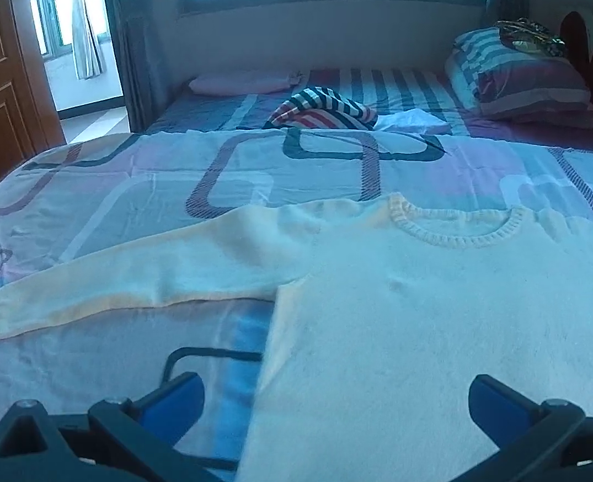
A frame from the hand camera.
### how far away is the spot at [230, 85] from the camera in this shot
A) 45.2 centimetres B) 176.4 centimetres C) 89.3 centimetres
B

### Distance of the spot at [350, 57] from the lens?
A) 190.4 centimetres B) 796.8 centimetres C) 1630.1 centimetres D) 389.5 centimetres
A

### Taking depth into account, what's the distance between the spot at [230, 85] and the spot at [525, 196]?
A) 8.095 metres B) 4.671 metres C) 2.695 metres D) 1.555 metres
D

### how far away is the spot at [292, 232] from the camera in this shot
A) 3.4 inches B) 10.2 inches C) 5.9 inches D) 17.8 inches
D

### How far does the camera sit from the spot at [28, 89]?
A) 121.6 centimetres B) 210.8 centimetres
B

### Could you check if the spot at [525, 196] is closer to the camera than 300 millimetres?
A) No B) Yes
A

